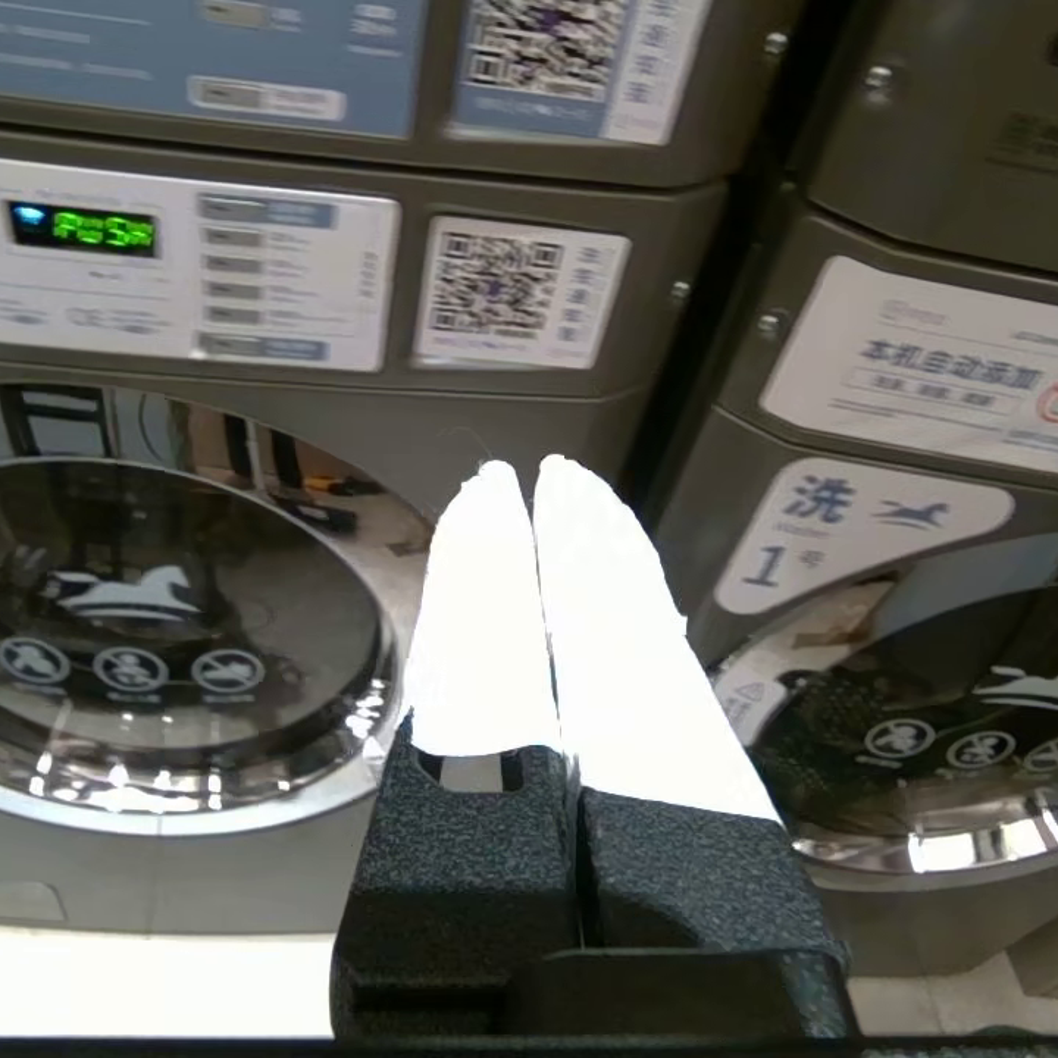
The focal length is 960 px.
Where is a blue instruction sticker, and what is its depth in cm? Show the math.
Position in the image: (573, 63)
Edges: (458, 59), (687, 73)
Size in the image = √((687 - 458)² + (73 - 59)²) = 229 px
Real size ≈ 10.2 cm
Distance = focal length × real size / size in the image = 960 × 10.2 / 229 = 42.8 cm
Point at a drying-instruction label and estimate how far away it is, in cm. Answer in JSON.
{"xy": [939, 369], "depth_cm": 51.7}
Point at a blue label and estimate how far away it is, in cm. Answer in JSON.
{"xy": [300, 63], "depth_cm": 40.3}
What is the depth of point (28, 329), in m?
0.495
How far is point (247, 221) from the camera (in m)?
0.456
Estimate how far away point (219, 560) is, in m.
0.662
